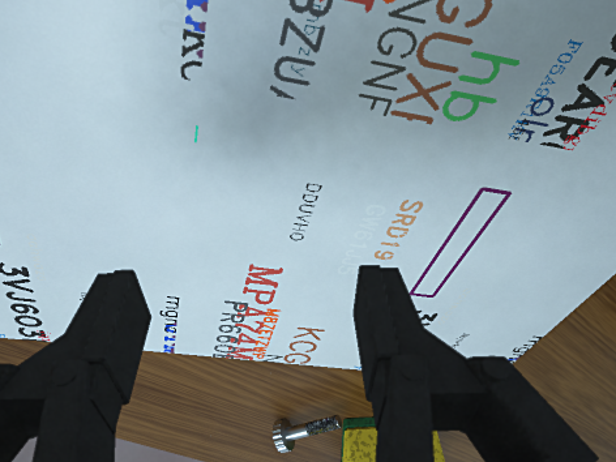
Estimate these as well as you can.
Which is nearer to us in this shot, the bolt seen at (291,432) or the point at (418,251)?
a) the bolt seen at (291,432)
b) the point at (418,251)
b) the point at (418,251)
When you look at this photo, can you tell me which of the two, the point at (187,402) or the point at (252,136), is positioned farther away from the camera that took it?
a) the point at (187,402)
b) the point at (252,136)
a) the point at (187,402)
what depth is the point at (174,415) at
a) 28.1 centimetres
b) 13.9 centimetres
a) 28.1 centimetres
